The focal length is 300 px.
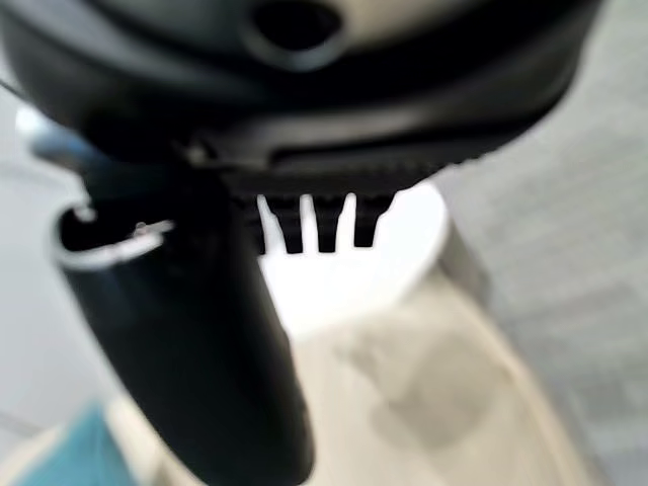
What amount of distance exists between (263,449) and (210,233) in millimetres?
63

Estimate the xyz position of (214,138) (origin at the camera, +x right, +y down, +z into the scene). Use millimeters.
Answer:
(-19, -20, 53)

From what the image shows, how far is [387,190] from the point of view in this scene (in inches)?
3.25

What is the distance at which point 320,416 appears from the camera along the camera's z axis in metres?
0.215

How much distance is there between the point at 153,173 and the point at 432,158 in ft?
0.183

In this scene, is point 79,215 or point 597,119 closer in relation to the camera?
point 79,215

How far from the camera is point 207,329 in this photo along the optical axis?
0.071 metres

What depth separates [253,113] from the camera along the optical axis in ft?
0.159

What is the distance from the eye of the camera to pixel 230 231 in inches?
2.87

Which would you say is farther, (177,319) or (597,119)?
(597,119)

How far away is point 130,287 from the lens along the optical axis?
0.062 metres

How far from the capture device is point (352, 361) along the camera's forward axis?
0.227m

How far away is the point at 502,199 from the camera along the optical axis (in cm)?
97.3

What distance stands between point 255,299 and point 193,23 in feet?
0.193

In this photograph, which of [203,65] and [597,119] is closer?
[203,65]

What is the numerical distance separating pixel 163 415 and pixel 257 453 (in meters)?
0.028

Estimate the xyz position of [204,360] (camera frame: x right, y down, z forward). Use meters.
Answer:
(-0.028, 0.025, 0.073)
